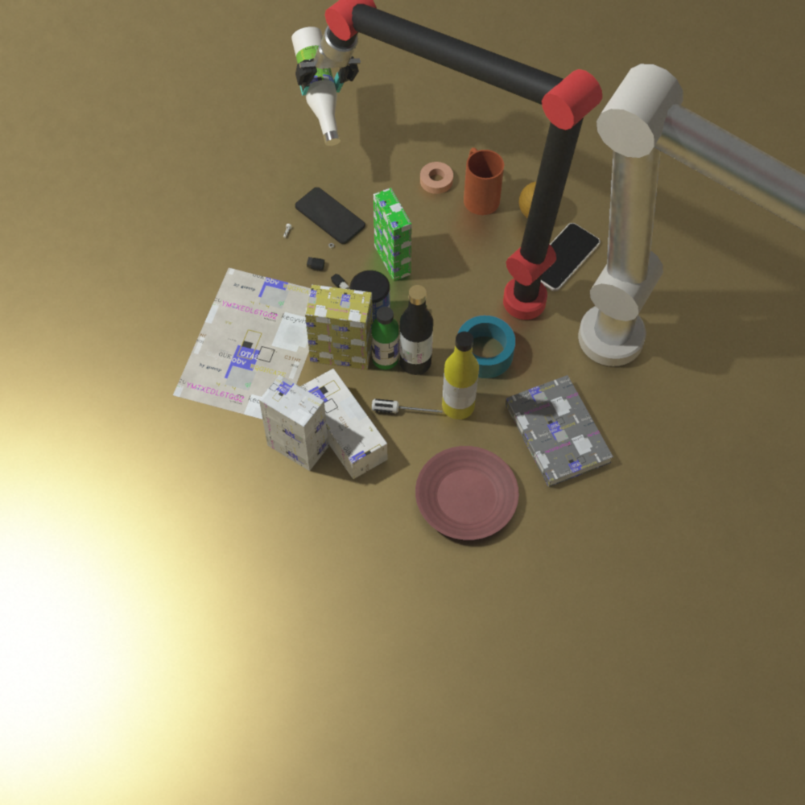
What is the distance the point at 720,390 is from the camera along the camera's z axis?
238.4cm

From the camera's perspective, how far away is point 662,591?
2.192 m

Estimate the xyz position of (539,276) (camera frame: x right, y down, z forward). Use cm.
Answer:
(25.2, -23.2, 236.8)

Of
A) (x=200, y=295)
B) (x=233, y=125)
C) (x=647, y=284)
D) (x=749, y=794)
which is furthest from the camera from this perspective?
(x=233, y=125)

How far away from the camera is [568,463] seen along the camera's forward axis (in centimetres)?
228.2

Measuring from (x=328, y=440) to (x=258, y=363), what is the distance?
0.221 m

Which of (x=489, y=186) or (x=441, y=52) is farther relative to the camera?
(x=489, y=186)

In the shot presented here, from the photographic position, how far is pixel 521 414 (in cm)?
232.9

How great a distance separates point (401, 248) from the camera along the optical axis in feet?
7.916

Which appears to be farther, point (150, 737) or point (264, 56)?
point (264, 56)

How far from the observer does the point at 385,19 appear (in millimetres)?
2174

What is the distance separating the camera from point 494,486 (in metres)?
2.280

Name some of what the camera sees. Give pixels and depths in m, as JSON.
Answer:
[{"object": "bottle", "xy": [416, 333], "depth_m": 2.271}, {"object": "book", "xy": [558, 431], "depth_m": 2.313}]

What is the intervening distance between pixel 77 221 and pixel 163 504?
0.655m

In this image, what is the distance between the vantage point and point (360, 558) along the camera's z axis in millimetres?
2218

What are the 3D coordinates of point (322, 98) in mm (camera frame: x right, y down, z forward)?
(-153, -582, 2465)

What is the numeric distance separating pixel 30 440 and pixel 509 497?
86.7cm

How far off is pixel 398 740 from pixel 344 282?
2.899ft
